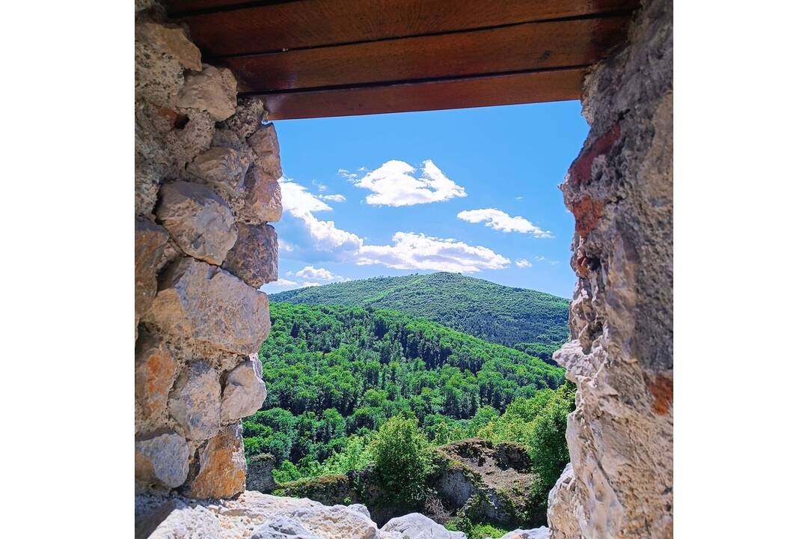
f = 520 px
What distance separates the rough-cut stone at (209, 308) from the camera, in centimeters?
approx. 122.7 centimeters
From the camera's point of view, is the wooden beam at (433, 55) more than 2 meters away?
no
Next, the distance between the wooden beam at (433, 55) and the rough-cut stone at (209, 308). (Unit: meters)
approx. 0.776 meters
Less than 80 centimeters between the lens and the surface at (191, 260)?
no
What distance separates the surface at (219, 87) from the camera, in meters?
approx. 1.235 meters
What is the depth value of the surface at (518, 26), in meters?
approx. 1.086 meters
